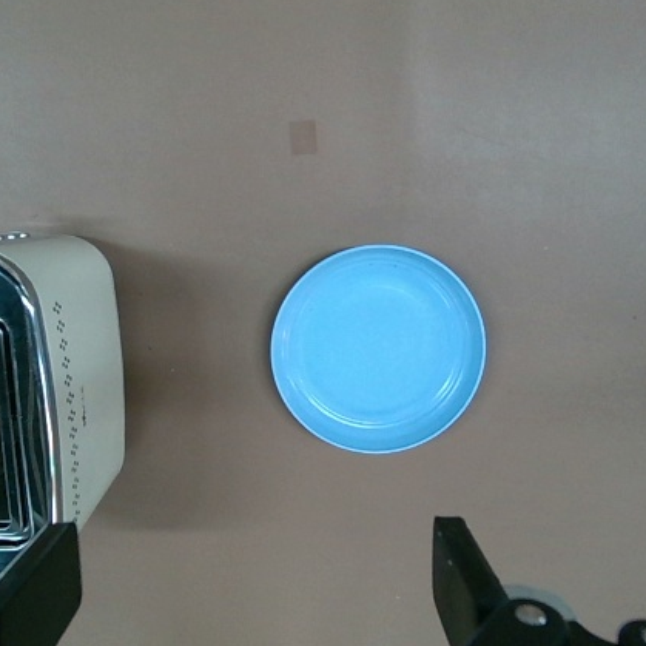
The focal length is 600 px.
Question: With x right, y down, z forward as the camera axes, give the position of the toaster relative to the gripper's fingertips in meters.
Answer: [-0.153, -0.021, 0.279]

